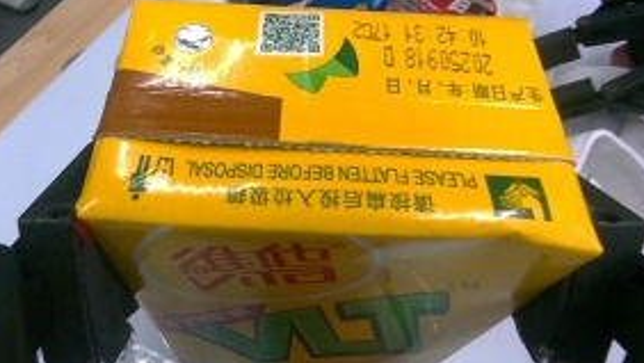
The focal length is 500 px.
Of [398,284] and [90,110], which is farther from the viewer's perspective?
[90,110]

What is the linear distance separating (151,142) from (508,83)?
0.178 feet

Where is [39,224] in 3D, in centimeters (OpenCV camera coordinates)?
(-3.8, 0.6, 6.4)

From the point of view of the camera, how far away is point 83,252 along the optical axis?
2.60 inches

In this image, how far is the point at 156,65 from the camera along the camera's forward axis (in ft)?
0.243

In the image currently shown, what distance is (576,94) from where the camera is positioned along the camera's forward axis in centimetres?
30.5

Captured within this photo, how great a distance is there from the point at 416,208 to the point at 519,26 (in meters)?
0.039

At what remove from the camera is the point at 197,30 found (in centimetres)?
7.8

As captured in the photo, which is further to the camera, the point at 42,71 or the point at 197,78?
the point at 42,71

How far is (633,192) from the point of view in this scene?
233mm

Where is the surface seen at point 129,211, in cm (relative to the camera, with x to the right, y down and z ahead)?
(-2.5, 0.4, 6.3)

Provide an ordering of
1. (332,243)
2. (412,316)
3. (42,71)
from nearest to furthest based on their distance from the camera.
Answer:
1. (332,243)
2. (412,316)
3. (42,71)

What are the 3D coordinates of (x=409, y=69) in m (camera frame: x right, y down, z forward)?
(0.013, -0.018, 0.078)

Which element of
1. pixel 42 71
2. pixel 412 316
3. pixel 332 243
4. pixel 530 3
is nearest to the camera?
pixel 332 243

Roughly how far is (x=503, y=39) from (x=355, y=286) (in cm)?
4.6

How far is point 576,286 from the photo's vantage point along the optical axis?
0.078 meters

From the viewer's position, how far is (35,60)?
39.6 centimetres

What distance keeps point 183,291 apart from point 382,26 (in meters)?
0.056

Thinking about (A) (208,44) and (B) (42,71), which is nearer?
(A) (208,44)

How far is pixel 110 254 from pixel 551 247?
6.2 centimetres

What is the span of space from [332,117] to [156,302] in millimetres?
48

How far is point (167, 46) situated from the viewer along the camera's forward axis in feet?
0.248

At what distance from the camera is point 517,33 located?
84 mm
